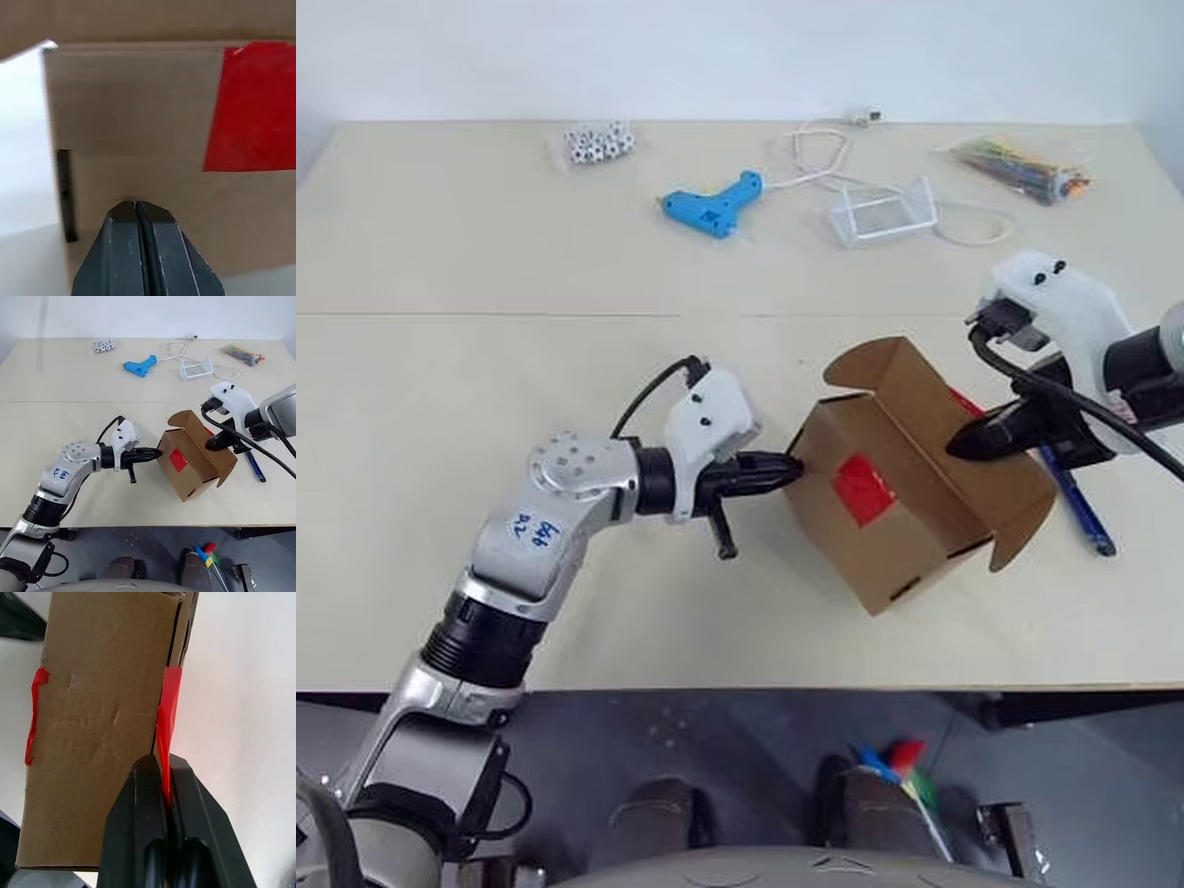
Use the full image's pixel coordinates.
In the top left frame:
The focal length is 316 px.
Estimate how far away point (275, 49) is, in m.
0.082
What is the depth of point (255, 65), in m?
0.082
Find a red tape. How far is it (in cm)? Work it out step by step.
Position in the image: (275, 104)
Edges: (279, 42), (279, 170)
Apparent span = 170 - 42 = 128 px
Physical span ≈ 3.7 cm
Depth = focal length · physical span / apparent span = 316 · 3.7 / 128 = 9.1 cm
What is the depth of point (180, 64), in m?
0.080
